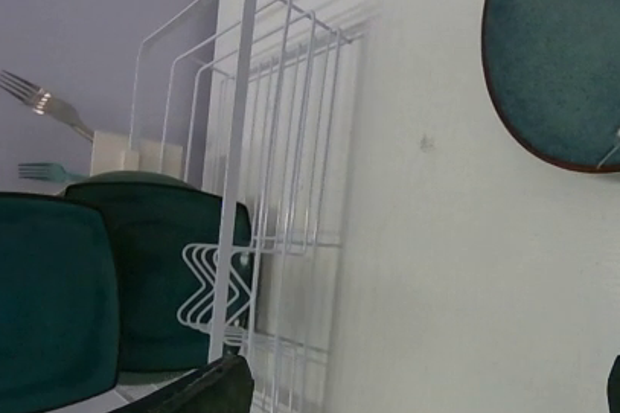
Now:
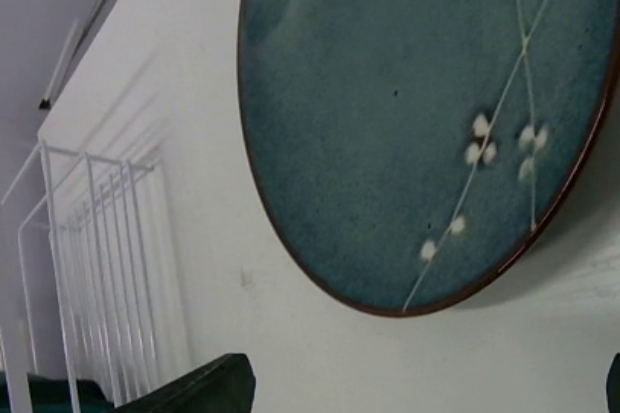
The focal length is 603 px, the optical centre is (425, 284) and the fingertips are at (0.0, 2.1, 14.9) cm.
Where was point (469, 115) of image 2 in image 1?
out of view
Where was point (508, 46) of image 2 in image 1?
out of view
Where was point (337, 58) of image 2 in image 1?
out of view
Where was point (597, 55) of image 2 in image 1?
out of view
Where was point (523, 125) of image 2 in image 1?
out of view
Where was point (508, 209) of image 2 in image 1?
out of view
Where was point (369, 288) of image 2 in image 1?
[567, 151]
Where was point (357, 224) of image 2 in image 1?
[563, 106]
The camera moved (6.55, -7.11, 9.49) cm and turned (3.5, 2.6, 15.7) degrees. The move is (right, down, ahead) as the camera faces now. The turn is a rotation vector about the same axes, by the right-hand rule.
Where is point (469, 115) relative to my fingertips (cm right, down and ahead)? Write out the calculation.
In image 1: out of view, so can't triangulate
Depth ≈ 21.5 cm
Right of the camera = (x − centre x) × depth / focal length = (469 − 425) × 21.5 / 603 = 1.6 cm
Down from the camera = (y − centre y) × depth / focal length = (115 − 284) × 21.5 / 603 = -6.0 cm
From the fingertips = (right, down, depth) − fingertips = (1.6, -6.0, 21.5) − (0.0, 2.1, 14.9) = (1.6, -8.1, 6.6) cm
Between the fingers? no
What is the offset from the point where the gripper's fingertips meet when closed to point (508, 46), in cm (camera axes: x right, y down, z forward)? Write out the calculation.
In image 1: out of view, so can't triangulate
Depth ≈ 19.9 cm
Right of the camera = (x − centre x) × depth / focal length = (508 − 425) × 19.9 / 603 = 2.7 cm
Down from the camera = (y − centre y) × depth / focal length = (46 − 284) × 19.9 / 603 = -7.9 cm
From the fingertips = (right, down, depth) − fingertips = (2.7, -7.9, 19.9) − (0.0, 2.1, 14.9) = (2.7, -10.0, 5.0) cm
Between the fingers? no
